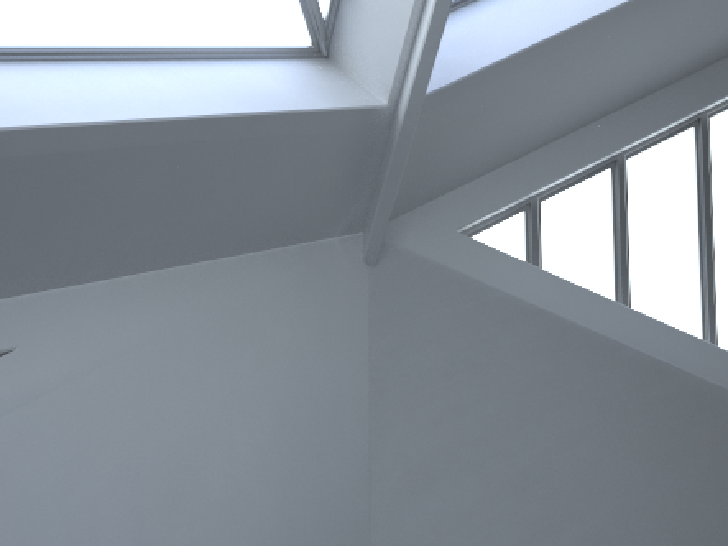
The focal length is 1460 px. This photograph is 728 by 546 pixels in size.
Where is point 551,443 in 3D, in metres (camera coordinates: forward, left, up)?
(18.77, -2.41, -2.20)

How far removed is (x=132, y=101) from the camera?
45.0 ft

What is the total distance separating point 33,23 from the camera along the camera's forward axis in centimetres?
1327

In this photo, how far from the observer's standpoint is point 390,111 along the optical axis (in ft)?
56.1

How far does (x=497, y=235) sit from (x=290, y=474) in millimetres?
5023

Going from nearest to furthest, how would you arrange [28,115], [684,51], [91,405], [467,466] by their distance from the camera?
1. [28,115]
2. [91,405]
3. [467,466]
4. [684,51]

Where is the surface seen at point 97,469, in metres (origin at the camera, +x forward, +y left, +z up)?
(13.98, 2.59, -1.90)

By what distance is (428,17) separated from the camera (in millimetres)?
15927

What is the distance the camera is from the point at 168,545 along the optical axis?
14.7 metres

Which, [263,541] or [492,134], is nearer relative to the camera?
[263,541]

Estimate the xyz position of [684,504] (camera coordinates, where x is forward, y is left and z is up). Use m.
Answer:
(19.04, -4.19, -3.02)

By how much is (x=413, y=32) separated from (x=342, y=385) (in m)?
4.34

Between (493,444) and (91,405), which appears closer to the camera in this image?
(91,405)

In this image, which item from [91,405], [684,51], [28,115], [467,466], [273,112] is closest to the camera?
[28,115]

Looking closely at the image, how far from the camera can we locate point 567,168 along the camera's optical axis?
19.7 m

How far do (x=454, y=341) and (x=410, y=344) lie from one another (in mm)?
596

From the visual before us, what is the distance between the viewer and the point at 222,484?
51.1ft

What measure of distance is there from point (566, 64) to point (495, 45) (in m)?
1.18

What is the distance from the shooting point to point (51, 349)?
13804 mm

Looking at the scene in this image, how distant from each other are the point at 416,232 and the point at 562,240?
7.71 ft

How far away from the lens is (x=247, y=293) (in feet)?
53.8

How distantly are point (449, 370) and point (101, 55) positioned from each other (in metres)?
6.66

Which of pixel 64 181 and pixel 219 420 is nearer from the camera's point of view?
pixel 64 181
